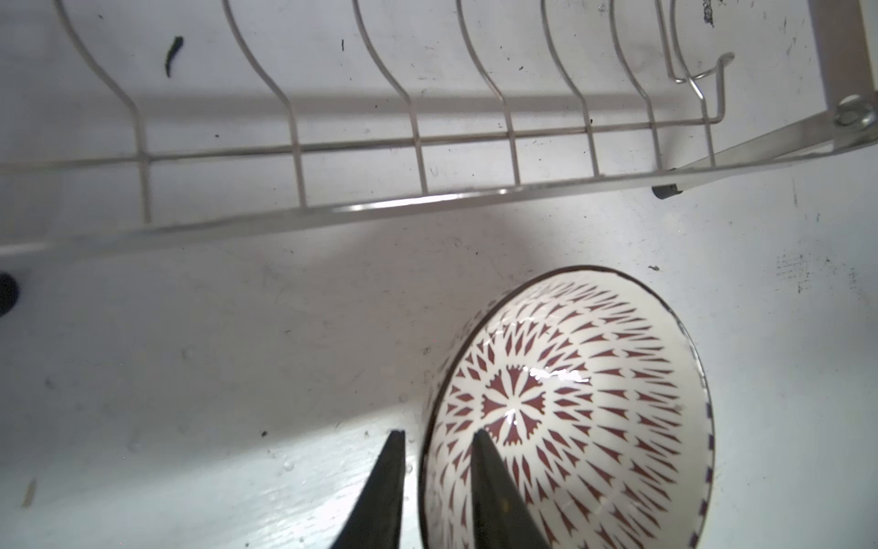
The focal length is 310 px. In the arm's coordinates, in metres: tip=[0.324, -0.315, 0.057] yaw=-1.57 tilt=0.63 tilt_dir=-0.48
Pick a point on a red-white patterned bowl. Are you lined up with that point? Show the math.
Red-white patterned bowl: pixel (577, 376)
Spot straight below the gripper: (400, 398)
Gap right in the picture ≈ 0.078 m
Gap up in the picture ≈ 0.008 m
Picture right, in the arm's axes = (cos(yaw), sin(yaw)) = (cos(-1.57), sin(-1.57)) = (0.001, -1.000)
Picture up, in the arm's axes = (-sin(yaw), cos(yaw)) = (1.000, 0.001)
Move = gap right × picture right + gap up × picture up = 0.078 × (0.001, -1.000) + 0.008 × (1.000, 0.001) = (0.008, -0.078) m
New position = tip + move = (0.324, -0.315) + (0.008, -0.078) = (0.332, -0.393) m
Length of the move = √(0.008² + (-0.078)²) = 0.078 m
Lined up (within 0.02 m)? 0.078 ≥ 0.02, so no
